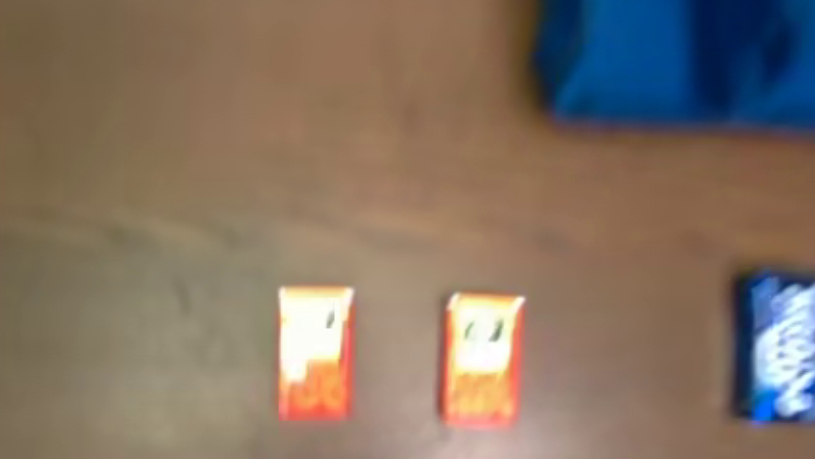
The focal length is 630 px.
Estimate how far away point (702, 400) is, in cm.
32.8
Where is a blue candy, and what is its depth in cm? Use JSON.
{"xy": [783, 346], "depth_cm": 30.6}
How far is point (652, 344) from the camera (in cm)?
32.8
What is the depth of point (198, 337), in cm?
31.9
